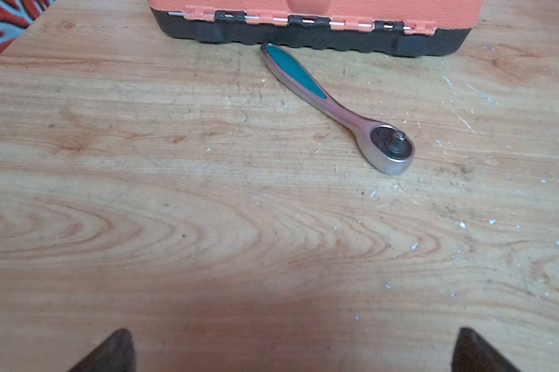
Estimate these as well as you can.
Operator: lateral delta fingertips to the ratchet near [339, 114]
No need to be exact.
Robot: 3 cm right
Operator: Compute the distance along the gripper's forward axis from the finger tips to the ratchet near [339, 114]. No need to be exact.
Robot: approx. 15 cm
